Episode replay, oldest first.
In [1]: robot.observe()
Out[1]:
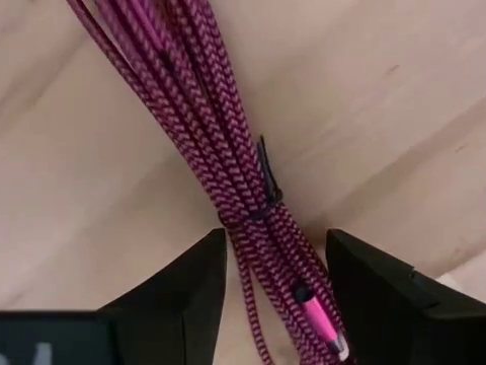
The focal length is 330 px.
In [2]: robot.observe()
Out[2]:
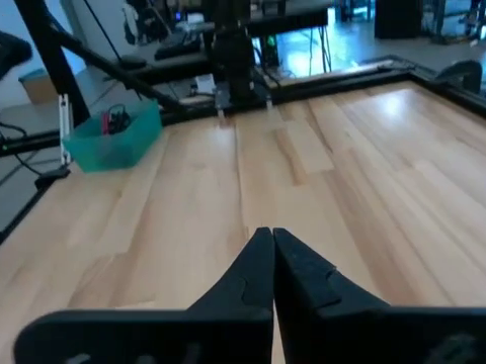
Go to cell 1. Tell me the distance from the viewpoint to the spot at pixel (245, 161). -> 10.3 cm.
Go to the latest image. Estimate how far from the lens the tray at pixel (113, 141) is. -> 55.2 cm.
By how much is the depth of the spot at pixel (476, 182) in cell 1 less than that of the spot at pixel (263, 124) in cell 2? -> 53.7 cm.
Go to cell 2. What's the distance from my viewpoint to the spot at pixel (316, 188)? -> 42.8 cm.
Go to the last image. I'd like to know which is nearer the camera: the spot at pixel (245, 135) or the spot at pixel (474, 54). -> The spot at pixel (245, 135).
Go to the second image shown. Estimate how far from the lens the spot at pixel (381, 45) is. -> 447.5 cm.
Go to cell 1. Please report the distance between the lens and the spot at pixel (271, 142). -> 10.8 cm.
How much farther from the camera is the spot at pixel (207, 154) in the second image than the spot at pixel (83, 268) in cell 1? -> 45.2 cm.
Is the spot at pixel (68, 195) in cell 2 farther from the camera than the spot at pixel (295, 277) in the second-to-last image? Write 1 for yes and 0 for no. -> 1
